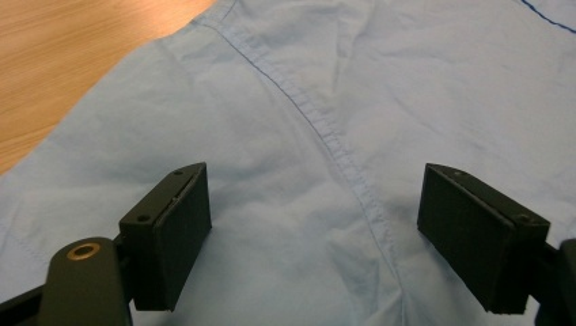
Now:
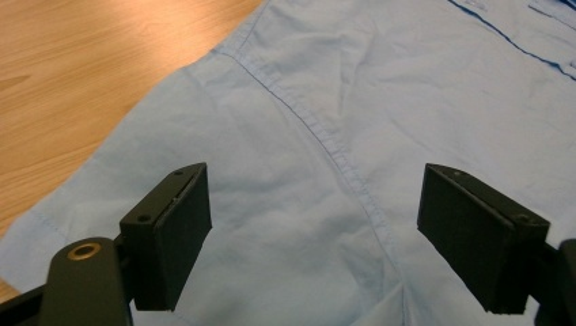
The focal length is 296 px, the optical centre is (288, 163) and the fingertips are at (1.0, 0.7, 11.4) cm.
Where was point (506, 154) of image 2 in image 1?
[529, 137]
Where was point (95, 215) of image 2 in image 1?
[45, 205]
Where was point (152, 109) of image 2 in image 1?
[118, 85]
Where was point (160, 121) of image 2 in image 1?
[126, 98]
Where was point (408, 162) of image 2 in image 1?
[412, 146]
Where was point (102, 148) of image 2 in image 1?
[59, 129]
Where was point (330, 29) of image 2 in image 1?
out of view
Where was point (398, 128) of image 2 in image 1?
[402, 108]
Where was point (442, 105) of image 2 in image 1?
[453, 82]
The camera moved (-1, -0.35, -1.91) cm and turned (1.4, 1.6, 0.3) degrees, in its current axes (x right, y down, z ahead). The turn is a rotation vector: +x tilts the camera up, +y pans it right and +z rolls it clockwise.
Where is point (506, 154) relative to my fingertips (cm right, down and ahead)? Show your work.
Match in image 1: (529, 137)
Lens distortion: small
Without the rotation = (529, 137) rotated by (-1.4, -1.6, -0.3) degrees = (515, 144)
Disparity in y = 144 - 154 = -10 px
Pixels from centre = 144 - 163 = -19 px
Depth = (focal length * move down - pixels from centre * move ahead) / disparity = (296 * (-0.35) - (-19) * (-1.91)) / (-10) = (-103.6 - 36.29) / (-10) = -139.89 / (-10) = 14.0 cm
Right of the camera = (x - centre x) * depth / focal length = (506 - 288) * 14.0 / 296 = 10.3 cm
Down from the camera = (y - centre y) * depth / focal length = (154 - 163) * 14.0 / 296 = -0.4 cm
Offset = (right, down, depth) - fingertips = (10.3, -0.4, 14.0) - (1.0, 0.7, 11.4) = (9.3, -1.1, 2.6) cm
Is that point where the fingertips would close? no
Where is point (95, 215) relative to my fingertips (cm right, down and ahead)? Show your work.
Match in image 1: (45, 205)
Lens distortion: small
Without the rotation = (45, 205) rotated by (-1.4, -1.6, -0.3) degrees = (30, 215)
Disparity in x = 30 - 95 = -65 px
Pixels from centre = 30 - 288 = -258 px
Depth = (focal length * move right - pixels from centre * move ahead) / disparity = (296 * (-1) - (-258) * (-1.91)) / (-65) = (-296 - 492.78) / (-65) = -788.78 / (-65) = 12.1 cm
Right of the camera = (x - centre x) * depth / focal length = (95 - 288) * 12.1 / 296 = -7.9 cm
Down from the camera = (y - centre y) * depth / focal length = (215 - 163) * 12.1 / 296 = 2.1 cm
Offset = (right, down, depth) - fingertips = (-7.9, 2.1, 12.1) - (1.0, 0.7, 11.4) = (-8.9, 1.4, 0.7) cm
Is that point where the fingertips would close? no
